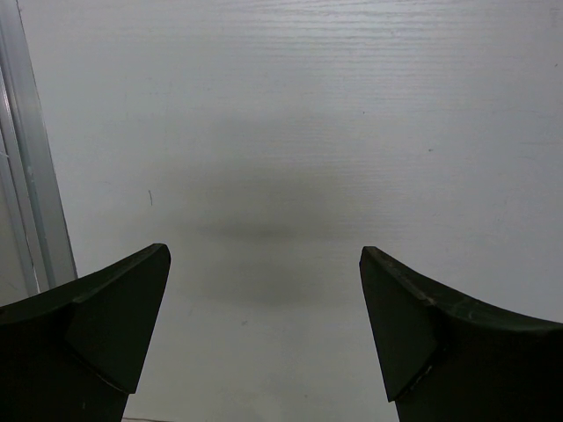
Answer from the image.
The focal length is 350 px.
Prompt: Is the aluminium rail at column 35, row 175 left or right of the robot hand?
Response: Left!

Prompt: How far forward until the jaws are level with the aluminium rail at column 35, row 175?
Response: 5.3 in forward.

